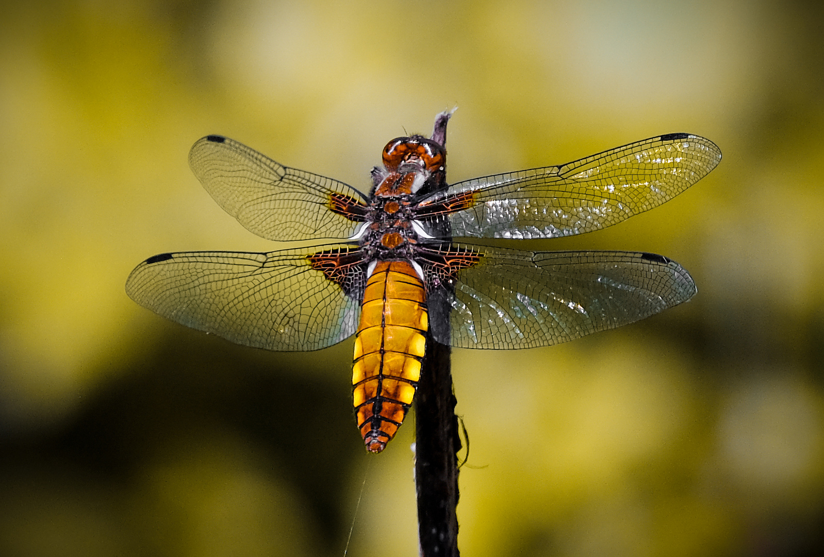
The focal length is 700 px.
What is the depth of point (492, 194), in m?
0.09
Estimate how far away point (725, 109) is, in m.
0.13
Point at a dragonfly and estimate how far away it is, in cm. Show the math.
Location: (423, 260)
Edge pixels: (126, 285), (715, 165)
Span in the image = √((715 - 126)² + (285 - 165)²) = 601 px
Real span ≈ 7.4 cm
Distance = focal length · real span / span in the image = 700 · 7.4 / 601 = 8.6 cm
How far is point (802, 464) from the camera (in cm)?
12.6
